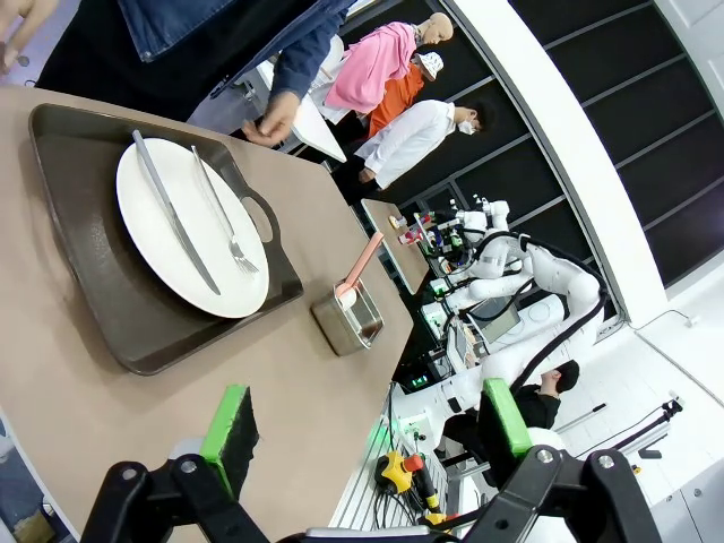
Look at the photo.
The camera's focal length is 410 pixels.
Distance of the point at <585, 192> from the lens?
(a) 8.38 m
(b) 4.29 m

(b)

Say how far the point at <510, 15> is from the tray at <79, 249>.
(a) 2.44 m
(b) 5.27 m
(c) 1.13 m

(b)

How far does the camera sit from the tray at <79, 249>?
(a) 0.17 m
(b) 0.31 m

(b)

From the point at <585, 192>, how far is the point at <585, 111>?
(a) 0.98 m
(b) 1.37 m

(a)

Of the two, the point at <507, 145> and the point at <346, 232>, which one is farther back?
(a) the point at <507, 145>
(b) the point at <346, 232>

(a)

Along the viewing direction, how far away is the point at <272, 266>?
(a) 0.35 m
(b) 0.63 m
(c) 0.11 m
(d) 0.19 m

(b)

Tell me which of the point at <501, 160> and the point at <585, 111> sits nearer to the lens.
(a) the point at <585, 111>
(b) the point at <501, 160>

(a)

